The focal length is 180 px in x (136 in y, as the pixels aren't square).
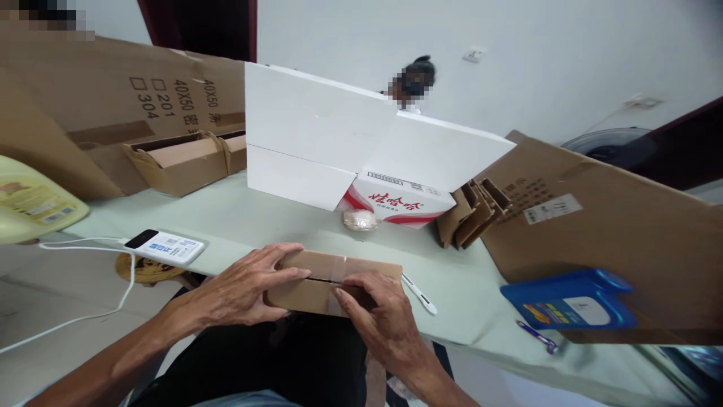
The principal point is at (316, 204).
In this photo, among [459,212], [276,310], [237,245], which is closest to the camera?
[276,310]

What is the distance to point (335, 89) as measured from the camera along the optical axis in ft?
1.18

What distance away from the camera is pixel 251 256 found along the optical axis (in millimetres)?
271

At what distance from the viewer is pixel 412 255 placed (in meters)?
0.59

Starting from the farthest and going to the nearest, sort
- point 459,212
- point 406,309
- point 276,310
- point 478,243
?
1. point 478,243
2. point 459,212
3. point 276,310
4. point 406,309

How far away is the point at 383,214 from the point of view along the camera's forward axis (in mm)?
663

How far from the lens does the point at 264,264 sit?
24.6cm

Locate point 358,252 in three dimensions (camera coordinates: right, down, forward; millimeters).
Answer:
(132, 201, 561)

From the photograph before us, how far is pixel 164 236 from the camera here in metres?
0.43

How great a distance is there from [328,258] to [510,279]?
0.70 metres

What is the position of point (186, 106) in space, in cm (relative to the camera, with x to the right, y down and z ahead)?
(-38.4, -38.3, 52.5)

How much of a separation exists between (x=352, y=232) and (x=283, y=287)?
39.7 cm

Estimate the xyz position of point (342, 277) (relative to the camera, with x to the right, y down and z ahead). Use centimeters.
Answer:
(4.1, 15.2, 28.1)

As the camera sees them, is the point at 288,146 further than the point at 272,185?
No

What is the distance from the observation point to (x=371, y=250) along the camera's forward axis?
0.57 metres

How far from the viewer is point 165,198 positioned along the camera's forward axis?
1.810 feet

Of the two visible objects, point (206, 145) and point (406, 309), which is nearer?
point (406, 309)

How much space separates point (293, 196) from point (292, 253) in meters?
0.39

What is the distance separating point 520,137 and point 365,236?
85.1 cm

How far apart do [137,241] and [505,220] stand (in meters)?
1.14

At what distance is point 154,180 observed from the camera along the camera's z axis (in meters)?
0.52

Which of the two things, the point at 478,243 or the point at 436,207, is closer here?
the point at 436,207

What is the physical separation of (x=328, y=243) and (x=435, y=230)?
0.44 m
